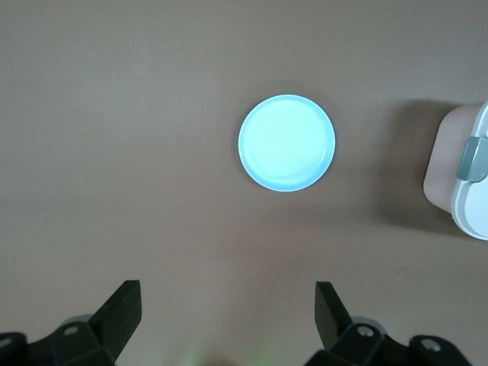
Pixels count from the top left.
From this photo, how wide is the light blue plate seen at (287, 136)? 18.6 cm.
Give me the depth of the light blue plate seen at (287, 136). 57.8 cm.
